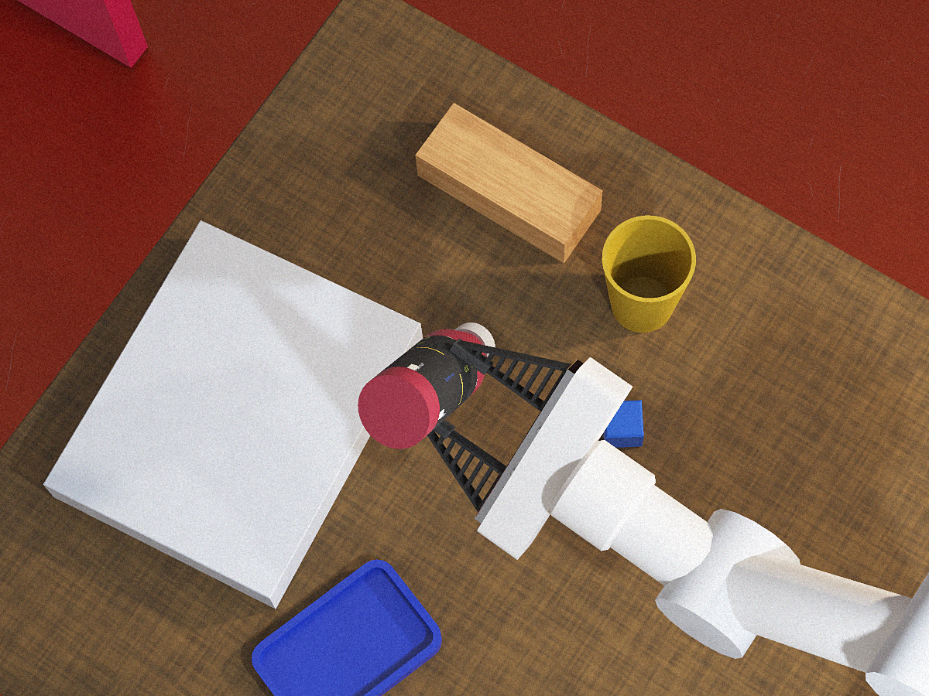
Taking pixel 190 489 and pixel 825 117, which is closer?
pixel 190 489

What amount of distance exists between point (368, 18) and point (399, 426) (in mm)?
492

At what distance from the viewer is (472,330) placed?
49.62 inches

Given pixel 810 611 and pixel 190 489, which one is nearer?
pixel 810 611

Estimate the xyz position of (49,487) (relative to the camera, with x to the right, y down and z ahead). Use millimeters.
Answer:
(-292, 98, 1403)

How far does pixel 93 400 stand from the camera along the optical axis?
4.670ft

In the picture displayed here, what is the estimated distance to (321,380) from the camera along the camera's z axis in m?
1.422

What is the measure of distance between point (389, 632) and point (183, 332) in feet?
0.860

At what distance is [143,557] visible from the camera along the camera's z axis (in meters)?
1.419

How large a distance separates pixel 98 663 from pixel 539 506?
375 mm

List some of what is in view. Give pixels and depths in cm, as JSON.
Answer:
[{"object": "bottle", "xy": [421, 387], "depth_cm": 116.4}, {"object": "box", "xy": [232, 413], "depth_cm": 141.6}]

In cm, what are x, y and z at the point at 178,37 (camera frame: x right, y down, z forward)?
(-36.2, -39.3, 252.1)

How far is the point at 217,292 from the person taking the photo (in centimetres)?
144.8

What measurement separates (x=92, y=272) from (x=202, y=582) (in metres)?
1.071

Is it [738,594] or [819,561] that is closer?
[738,594]

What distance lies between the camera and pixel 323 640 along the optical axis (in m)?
1.392

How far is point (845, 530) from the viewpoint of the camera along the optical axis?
141.0 cm

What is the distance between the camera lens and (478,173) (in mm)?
1472
